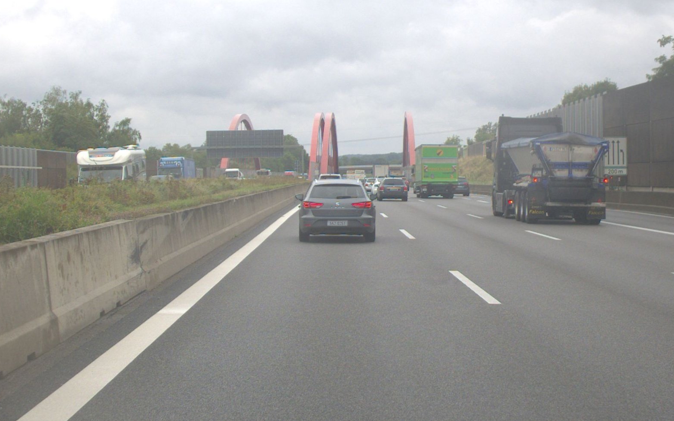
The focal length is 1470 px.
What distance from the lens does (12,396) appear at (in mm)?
10079

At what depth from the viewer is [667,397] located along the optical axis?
10.3 metres

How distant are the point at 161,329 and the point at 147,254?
4.06 metres

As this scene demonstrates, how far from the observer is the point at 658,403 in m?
9.96

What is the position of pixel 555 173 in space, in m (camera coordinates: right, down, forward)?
(6.81, -1.14, 45.84)

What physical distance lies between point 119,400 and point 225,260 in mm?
15531

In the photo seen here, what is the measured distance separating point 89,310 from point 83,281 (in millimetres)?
308

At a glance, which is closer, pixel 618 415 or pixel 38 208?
pixel 618 415

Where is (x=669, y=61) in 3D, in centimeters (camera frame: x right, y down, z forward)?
(1711, -763, 7555)

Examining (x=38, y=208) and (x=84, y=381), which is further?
(x=38, y=208)

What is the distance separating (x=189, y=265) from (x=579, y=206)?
86.0 feet

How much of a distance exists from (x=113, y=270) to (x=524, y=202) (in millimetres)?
37965

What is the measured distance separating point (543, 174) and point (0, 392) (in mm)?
42845

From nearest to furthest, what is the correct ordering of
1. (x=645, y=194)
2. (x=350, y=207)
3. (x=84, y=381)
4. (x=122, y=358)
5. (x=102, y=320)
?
(x=84, y=381)
(x=122, y=358)
(x=102, y=320)
(x=350, y=207)
(x=645, y=194)

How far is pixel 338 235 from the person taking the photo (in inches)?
1227

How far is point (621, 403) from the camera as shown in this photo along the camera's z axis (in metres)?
9.90

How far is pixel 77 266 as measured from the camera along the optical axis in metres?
13.6

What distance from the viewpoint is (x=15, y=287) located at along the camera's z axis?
1116 cm

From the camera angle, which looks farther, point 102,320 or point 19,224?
point 19,224

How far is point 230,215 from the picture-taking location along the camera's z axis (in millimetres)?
31675

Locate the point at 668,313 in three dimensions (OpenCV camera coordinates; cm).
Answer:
(370, 114, 1642)

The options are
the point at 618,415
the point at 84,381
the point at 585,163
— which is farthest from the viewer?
the point at 585,163

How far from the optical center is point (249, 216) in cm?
3740
